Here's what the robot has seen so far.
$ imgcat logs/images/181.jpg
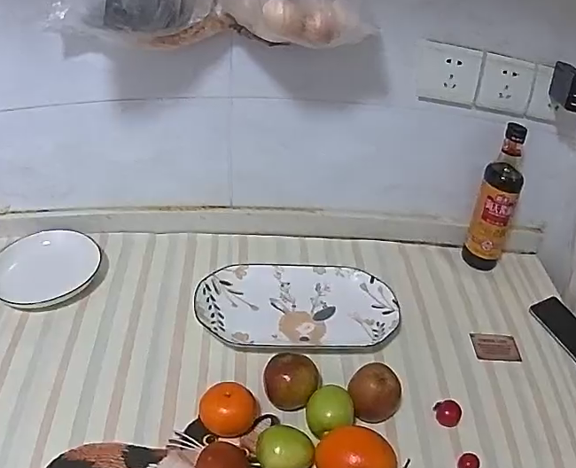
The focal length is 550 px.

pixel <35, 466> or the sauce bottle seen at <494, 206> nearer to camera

Pixel <35, 466>

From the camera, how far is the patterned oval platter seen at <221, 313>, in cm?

~72.0 centimetres

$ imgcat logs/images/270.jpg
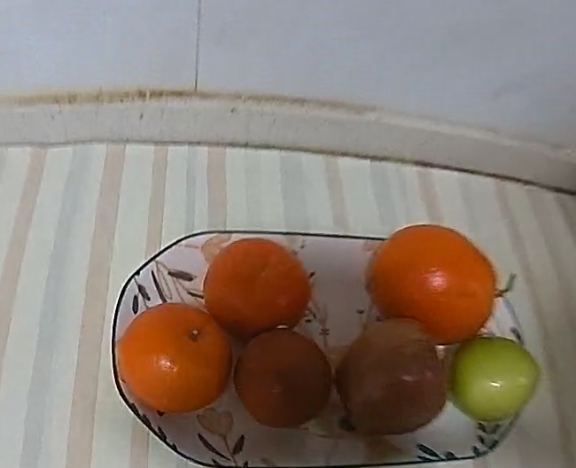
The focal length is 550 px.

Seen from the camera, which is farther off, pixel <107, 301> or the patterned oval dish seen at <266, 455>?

Pixel <107, 301>

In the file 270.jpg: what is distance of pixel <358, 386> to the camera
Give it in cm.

~29.1 centimetres

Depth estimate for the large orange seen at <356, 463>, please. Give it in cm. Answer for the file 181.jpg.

~49.6 centimetres

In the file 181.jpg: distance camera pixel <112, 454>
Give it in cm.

~53.5 centimetres

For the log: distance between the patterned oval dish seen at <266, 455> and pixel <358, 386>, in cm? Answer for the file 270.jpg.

~6.5 centimetres

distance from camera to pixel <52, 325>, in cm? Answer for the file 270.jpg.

~32.9 centimetres

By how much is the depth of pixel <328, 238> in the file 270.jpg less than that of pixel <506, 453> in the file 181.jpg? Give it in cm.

21.0 centimetres

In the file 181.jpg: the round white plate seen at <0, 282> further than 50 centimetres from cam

Yes

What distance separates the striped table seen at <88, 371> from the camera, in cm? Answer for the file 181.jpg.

~62.8 centimetres

